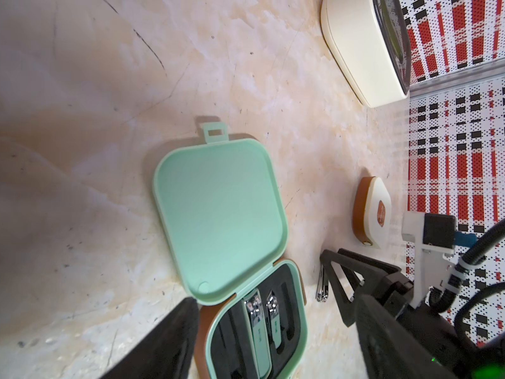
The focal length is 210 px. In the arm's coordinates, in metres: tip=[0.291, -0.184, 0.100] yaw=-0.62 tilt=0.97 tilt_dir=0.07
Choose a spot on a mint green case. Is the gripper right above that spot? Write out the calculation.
Mint green case: pixel (215, 184)
Spot straight below the gripper: (191, 272)
Error right in the picture ≈ 0.018 m
Error up in the picture ≈ 0.059 m
Picture right, in the arm's axes = (cos(yaw), sin(yaw)) = (cos(-0.62), sin(-0.62)) = (0.814, -0.581)
Picture up, in the arm's axes = (-sin(yaw), cos(yaw)) = (0.581, 0.814)
Move = error right × picture right + error up × picture up = 0.018 × (0.814, -0.581) + 0.059 × (0.581, 0.814) = (0.049, 0.038) m
New position = tip + move = (0.291, -0.184) + (0.049, 0.038) = (0.340, -0.146) m
Length of the move = √(0.049² + 0.038²) = 0.062 m
Lined up (within 0.02 m)? 0.062 ≥ 0.02, so no
